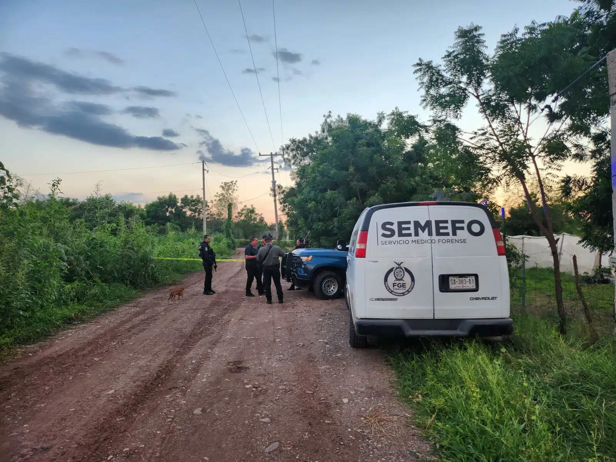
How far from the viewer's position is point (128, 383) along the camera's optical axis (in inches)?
204

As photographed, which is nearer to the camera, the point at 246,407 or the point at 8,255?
the point at 246,407

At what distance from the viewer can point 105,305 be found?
35.9ft

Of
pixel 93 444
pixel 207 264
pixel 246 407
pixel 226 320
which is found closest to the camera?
pixel 93 444

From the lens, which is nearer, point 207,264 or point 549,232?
point 549,232

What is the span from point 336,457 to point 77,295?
965 cm

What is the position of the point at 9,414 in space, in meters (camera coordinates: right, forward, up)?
(-2.97, 4.30, -1.83)

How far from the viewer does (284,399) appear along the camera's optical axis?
462cm

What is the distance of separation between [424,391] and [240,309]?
263 inches

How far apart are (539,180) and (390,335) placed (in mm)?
4092

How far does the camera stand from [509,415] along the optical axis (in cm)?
362

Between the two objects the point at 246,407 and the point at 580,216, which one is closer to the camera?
the point at 246,407

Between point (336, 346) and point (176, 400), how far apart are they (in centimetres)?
296

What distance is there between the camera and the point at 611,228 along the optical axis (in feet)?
32.9

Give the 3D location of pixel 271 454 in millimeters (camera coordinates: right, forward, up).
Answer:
(-292, 3475, -1794)

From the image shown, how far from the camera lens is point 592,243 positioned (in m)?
10.4

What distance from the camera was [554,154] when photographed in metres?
7.25

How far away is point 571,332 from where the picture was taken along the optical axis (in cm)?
620

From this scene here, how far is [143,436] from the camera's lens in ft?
12.4

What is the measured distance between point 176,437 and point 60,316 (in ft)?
21.1

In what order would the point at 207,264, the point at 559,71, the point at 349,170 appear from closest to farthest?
the point at 559,71
the point at 207,264
the point at 349,170

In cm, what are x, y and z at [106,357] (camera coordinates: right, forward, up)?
(-297, 638, -186)

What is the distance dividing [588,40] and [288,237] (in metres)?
44.2
